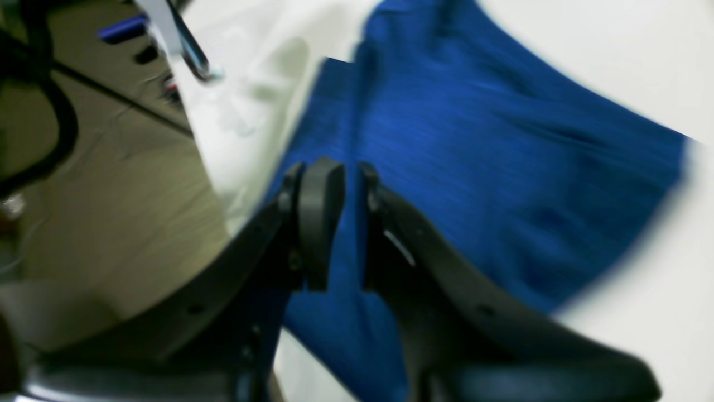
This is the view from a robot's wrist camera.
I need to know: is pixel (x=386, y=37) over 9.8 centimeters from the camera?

yes

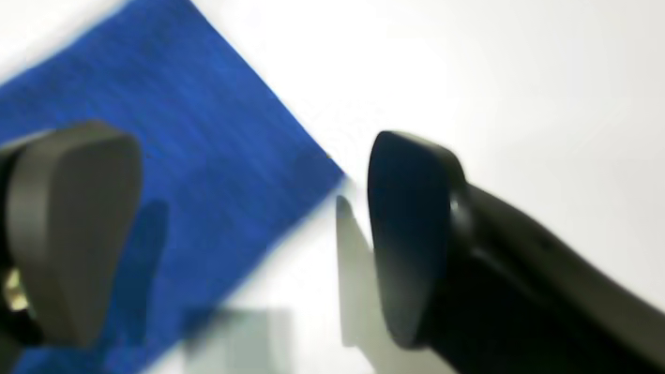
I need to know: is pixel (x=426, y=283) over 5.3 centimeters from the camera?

yes

